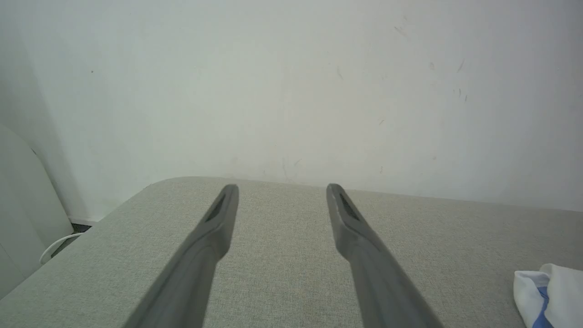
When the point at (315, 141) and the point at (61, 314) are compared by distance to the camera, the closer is the point at (61, 314).
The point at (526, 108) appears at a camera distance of 50.1 cm.
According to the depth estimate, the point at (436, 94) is 50.9 cm from the camera.
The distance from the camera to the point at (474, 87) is 49.4 cm.
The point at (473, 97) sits 50.4 cm from the camera.
